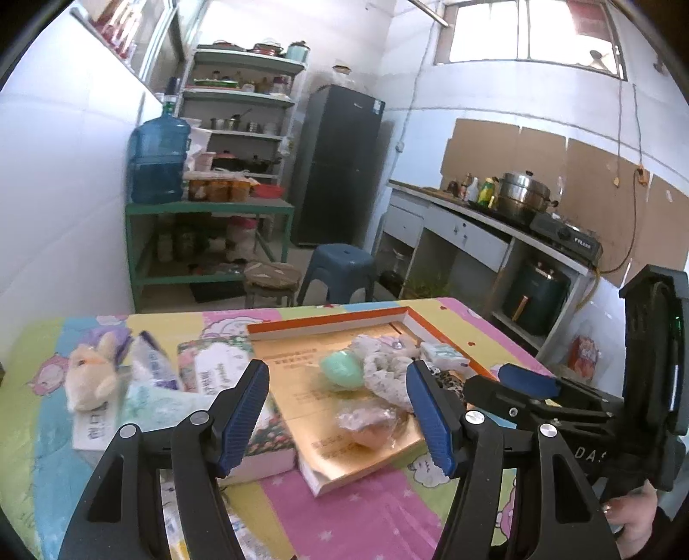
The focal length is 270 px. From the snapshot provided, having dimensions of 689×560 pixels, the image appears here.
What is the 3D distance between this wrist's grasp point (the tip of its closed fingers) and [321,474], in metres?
0.116

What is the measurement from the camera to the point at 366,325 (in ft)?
1.459

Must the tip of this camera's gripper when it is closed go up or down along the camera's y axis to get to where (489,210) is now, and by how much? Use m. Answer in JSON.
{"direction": "up", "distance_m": 0.378}

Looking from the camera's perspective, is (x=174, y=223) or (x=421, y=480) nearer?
(x=421, y=480)

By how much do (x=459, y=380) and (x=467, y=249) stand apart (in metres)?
0.902

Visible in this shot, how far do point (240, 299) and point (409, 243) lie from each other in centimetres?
97.5

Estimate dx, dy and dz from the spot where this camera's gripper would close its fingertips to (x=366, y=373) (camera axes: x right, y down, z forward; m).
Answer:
(0.026, 0.041, 0.120)

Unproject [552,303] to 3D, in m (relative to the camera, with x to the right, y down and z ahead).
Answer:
(0.886, 0.033, 0.846)

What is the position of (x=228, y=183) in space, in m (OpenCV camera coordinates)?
(-0.502, -0.502, 1.046)

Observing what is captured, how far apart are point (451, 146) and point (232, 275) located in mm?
1719

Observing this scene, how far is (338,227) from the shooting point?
2434mm

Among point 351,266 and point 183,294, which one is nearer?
point 351,266

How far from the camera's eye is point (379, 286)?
1.718m

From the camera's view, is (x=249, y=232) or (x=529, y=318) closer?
(x=529, y=318)

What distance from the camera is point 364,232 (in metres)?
2.599

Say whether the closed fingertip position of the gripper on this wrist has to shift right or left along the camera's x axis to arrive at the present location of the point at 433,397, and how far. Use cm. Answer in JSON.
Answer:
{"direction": "right", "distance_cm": 3.4}

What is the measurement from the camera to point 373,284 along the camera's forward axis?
52.68 inches

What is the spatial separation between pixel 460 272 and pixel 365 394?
1390 millimetres

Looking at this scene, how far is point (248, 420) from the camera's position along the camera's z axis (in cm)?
8.7

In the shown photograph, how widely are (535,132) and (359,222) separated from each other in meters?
1.803

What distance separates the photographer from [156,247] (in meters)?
1.513

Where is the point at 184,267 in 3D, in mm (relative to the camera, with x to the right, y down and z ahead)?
(-969, -171, 1454)

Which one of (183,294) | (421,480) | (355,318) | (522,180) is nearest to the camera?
(421,480)

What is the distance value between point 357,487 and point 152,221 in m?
1.914

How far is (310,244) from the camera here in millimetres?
2410

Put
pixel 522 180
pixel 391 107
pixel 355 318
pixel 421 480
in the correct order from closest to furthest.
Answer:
pixel 421 480
pixel 355 318
pixel 522 180
pixel 391 107

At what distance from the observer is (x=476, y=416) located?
7.3 centimetres
